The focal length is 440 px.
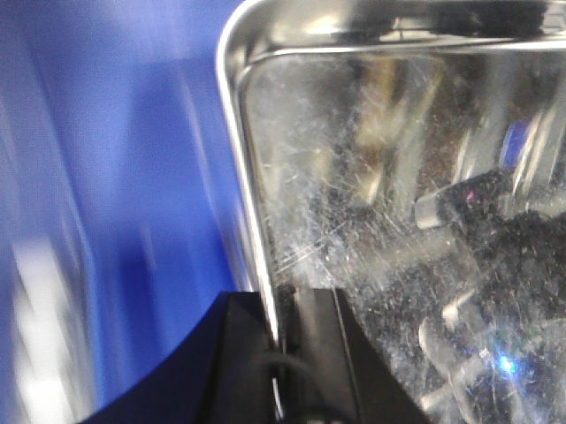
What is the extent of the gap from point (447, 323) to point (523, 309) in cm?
4.0

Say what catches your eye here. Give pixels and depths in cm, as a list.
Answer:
- silver tray (380, 202): 18.0 cm

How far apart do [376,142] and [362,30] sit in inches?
1.89

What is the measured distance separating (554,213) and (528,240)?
0.90 inches

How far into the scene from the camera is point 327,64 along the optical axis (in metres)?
0.186

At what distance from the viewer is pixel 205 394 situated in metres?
0.071

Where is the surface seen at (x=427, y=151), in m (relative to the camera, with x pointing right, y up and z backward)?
(0.069, 0.018, -0.195)

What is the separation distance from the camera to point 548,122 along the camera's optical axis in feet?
0.698

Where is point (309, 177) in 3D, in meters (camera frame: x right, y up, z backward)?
(0.014, 0.006, -0.171)

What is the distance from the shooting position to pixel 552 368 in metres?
0.180

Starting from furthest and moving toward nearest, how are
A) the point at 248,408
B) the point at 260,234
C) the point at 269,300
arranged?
the point at 260,234, the point at 269,300, the point at 248,408

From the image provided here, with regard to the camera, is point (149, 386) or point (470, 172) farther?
point (470, 172)

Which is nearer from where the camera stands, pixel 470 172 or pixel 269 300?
pixel 269 300

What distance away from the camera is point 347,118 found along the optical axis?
0.184 m

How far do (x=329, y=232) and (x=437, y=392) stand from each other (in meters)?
0.071

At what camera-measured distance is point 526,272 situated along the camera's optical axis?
0.628ft

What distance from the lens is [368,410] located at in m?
0.069

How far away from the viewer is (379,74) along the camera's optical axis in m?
0.193
